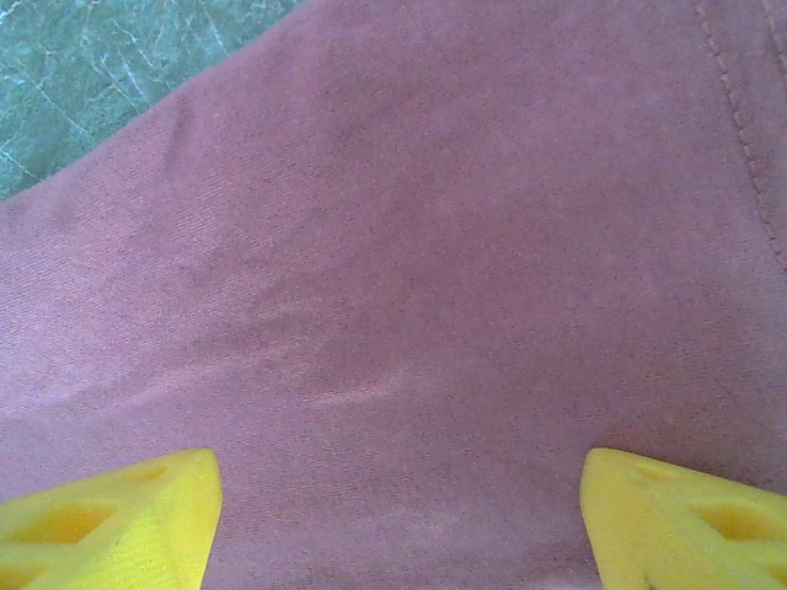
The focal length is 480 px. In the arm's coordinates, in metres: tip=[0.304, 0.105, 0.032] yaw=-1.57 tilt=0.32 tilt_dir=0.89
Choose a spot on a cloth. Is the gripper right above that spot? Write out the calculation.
Cloth: at (435, 248)
Where the gripper would land: (418, 429)
Gap right in the picture: about 0.003 m
Gap up in the picture: about 0.041 m
Picture right, in the arm's axes = (cos(yaw), sin(yaw)) = (cos(-1.57), sin(-1.57)) = (0.001, -1.000)
Picture up, in the arm's axes = (-sin(yaw), cos(yaw)) = (1.000, 0.001)
Move = gap right * picture right + gap up * picture up = 0.003 * (0.001, -1.000) + 0.041 * (1.000, 0.001) = (0.041, -0.003) m
Goal = tip + move = (0.304, 0.105) + (0.041, -0.003) = (0.345, 0.102) m
Distance to move = sqrt(0.041^2 + (-0.003)^2) = 0.041 m
Lined up (within 0.02 m)? 0.041 >= 0.02, so no
